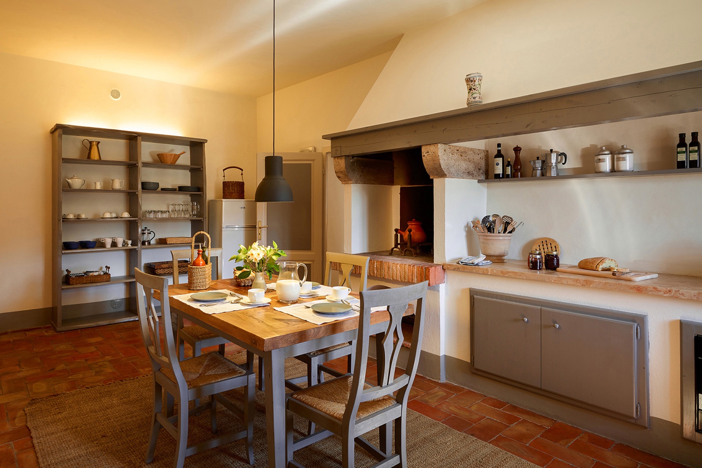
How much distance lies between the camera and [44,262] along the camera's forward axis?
4.89 m

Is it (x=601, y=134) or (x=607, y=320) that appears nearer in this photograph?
(x=607, y=320)

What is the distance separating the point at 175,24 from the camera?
12.7 feet

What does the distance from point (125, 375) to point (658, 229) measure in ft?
13.2

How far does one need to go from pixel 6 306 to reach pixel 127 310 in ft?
3.95

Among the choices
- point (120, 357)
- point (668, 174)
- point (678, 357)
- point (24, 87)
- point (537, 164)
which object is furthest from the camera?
point (24, 87)

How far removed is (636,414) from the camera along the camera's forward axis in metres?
2.36

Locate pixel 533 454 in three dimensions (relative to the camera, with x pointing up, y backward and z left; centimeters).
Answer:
(-120, -233, -99)

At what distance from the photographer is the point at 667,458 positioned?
2297 mm

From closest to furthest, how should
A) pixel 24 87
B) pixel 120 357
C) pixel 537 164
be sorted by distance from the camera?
pixel 537 164
pixel 120 357
pixel 24 87

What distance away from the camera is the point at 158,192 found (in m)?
5.23

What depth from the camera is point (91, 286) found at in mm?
4875

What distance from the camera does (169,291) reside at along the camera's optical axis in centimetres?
280

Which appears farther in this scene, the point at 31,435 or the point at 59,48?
the point at 59,48

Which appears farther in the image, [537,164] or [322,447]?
[537,164]

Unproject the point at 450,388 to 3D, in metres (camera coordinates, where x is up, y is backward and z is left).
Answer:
(-1.16, -3.23, -0.75)

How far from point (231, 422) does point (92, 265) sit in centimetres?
344

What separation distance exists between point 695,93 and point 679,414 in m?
1.63

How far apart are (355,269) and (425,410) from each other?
1294 mm

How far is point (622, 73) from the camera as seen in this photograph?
8.68 ft

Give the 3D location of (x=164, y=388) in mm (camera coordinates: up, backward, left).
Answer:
(-782, -2182, 945)

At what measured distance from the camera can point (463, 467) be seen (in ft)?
7.29

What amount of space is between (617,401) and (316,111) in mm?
4431
